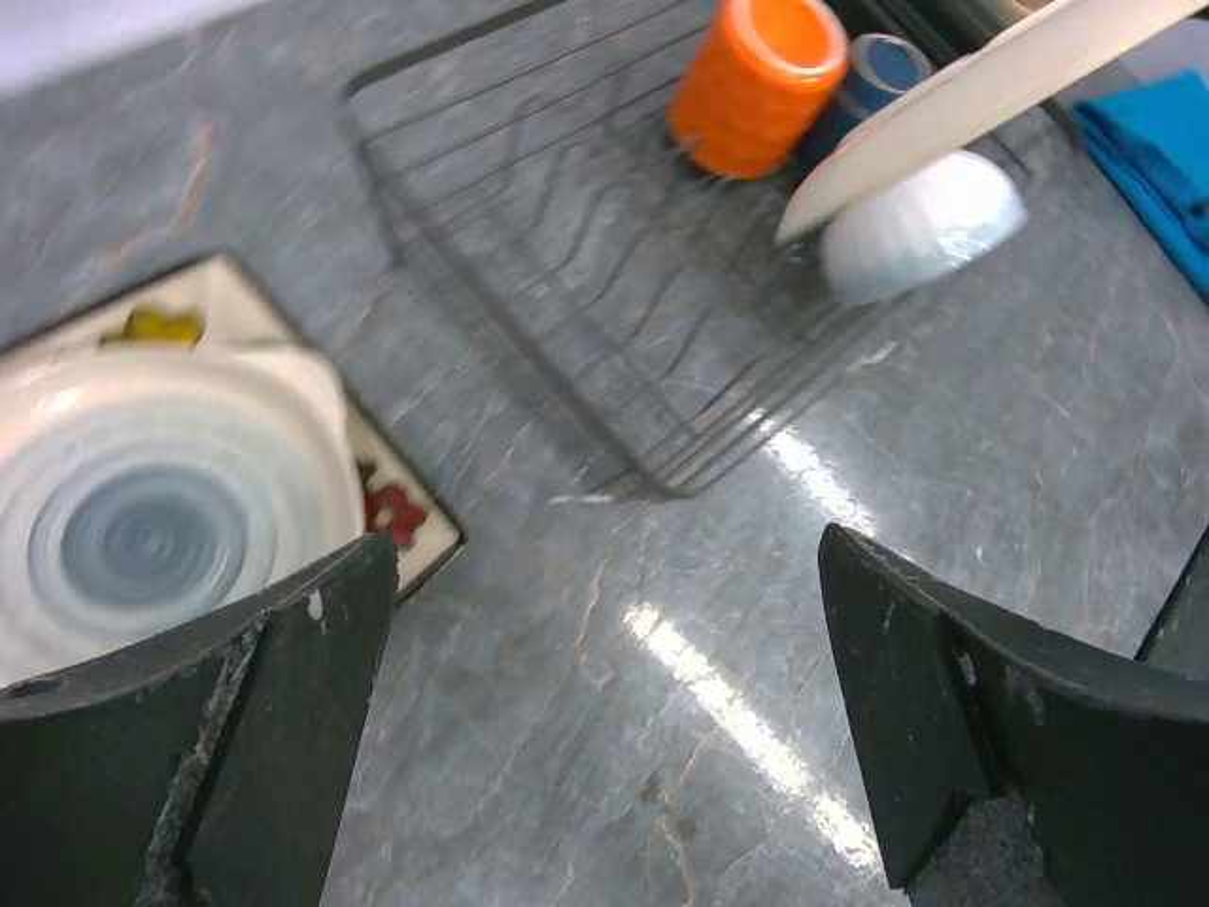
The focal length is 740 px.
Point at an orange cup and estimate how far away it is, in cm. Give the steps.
Position in the image: (769, 65)
Endpoints: (699, 51), (817, 114)
Size in the image = sqrt((817 - 699)^2 + (114 - 51)^2) = 134 px
True size ≈ 8.3 cm
Distance from the camera = focal length * true size / size in the image = 740 * 8.3 / 134 = 45.8 cm
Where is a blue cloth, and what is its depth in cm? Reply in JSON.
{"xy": [1147, 133], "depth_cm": 63.8}
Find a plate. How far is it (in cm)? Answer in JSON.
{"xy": [174, 480], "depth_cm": 34.3}
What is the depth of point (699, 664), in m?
0.41
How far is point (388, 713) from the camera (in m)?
0.36
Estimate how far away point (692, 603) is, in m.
0.42
